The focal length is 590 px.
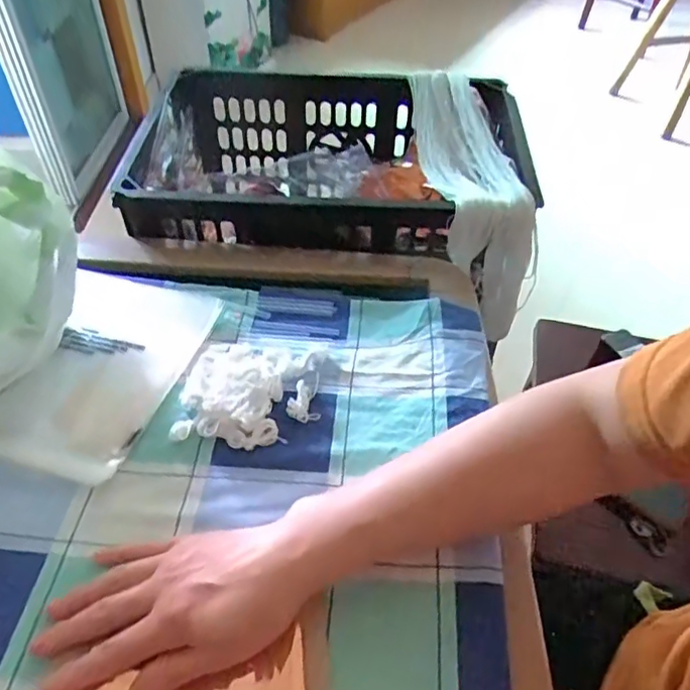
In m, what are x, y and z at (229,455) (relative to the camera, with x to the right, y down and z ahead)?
(-0.086, 0.083, 0.443)

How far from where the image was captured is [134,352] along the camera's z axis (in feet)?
1.687

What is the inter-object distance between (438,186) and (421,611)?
0.492 m

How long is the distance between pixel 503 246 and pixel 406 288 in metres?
0.122

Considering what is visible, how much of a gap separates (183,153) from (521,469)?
0.643m

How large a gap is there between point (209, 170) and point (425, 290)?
47.7 cm

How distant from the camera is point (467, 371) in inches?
19.55

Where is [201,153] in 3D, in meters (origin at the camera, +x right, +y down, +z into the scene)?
(-0.211, -0.281, 0.870)

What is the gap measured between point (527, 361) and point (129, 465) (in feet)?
2.790

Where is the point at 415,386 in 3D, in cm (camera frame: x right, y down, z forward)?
(5.8, 3.5, 49.0)

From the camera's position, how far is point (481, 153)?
699 millimetres

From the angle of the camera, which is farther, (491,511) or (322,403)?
(322,403)

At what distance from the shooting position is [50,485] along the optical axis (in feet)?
1.376

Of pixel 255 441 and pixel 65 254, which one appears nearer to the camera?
pixel 255 441

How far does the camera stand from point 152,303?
55.6 centimetres

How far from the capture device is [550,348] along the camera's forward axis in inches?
40.74

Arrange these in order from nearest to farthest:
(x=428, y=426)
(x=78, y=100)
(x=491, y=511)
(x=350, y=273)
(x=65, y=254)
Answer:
1. (x=491, y=511)
2. (x=428, y=426)
3. (x=65, y=254)
4. (x=350, y=273)
5. (x=78, y=100)

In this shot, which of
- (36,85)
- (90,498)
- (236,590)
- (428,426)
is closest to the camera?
(236,590)

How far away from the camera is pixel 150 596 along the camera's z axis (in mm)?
347

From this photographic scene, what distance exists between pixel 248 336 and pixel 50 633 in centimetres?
27.1

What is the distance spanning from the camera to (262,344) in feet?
1.713

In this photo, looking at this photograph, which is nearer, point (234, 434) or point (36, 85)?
point (234, 434)

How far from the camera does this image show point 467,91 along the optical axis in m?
0.760
